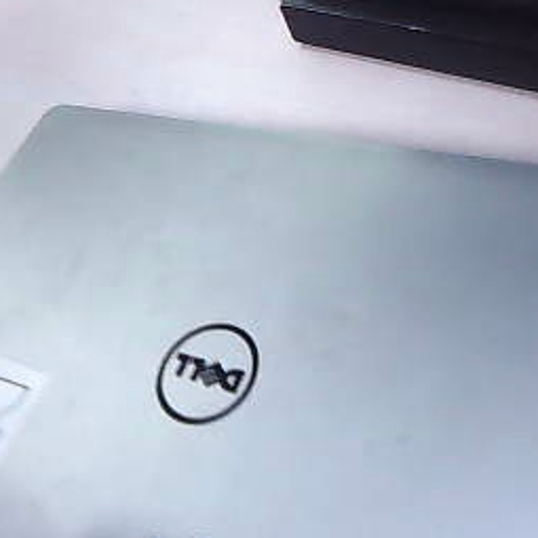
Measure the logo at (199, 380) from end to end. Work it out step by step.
Physical size ≈ 4.2 cm
Endpoints: (168, 412), (246, 334)
Size in the image = √((246 − 168)² + (412 − 334)²) = 110 px
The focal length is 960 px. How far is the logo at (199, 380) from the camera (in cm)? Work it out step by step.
Distance from the camera = focal length × physical size ÷ size in the image = 960 × 4.2 ÷ 110 = 36.7 cm
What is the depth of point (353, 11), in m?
0.422
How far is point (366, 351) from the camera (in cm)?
35.0
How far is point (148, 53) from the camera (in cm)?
50.4
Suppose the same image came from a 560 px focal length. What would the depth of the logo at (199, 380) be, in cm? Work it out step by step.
Distance from the camera = focal length × physical size ÷ size in the image = 560 × 4.2 ÷ 110 = 21.4 cm
